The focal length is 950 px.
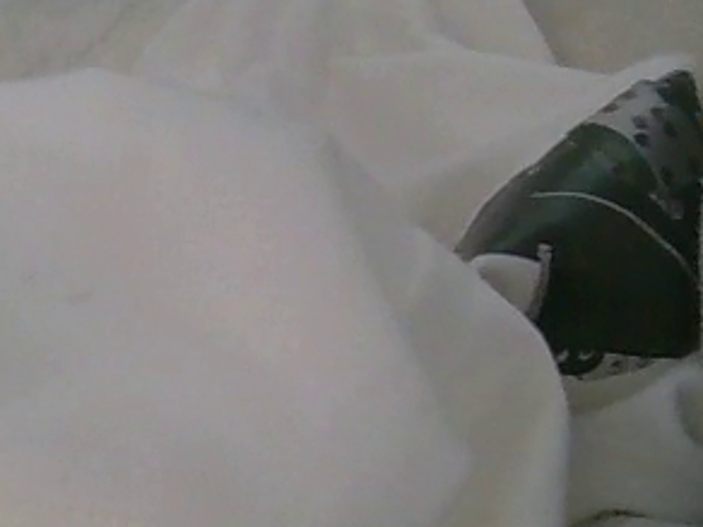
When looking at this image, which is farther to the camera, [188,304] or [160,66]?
[160,66]

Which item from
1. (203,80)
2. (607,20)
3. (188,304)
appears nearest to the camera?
(188,304)

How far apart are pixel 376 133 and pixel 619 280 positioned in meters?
0.113

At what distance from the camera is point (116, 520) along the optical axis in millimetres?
84

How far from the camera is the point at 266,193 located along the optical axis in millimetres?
112

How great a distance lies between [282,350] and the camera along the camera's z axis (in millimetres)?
94

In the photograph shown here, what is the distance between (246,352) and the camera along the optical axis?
0.095m

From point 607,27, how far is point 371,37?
63mm

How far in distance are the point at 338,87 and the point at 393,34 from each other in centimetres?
2.2

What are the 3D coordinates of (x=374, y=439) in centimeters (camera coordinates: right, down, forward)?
(0.2, 1.6, 8.7)

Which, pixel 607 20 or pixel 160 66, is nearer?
pixel 607 20

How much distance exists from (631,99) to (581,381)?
0.056 metres

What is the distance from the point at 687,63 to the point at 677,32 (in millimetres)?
12

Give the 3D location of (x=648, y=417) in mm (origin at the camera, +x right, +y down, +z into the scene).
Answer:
(48, 26, 160)

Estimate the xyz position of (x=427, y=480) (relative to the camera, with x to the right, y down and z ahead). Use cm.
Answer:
(0.7, 2.0, 8.6)

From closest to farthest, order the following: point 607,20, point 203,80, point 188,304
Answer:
point 188,304
point 607,20
point 203,80

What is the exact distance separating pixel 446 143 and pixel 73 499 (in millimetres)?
178

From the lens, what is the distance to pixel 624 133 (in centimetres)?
17.9

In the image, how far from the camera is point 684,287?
0.553 ft

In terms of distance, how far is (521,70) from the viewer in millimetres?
244

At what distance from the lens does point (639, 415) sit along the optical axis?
0.161m

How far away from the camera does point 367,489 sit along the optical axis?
0.275 ft
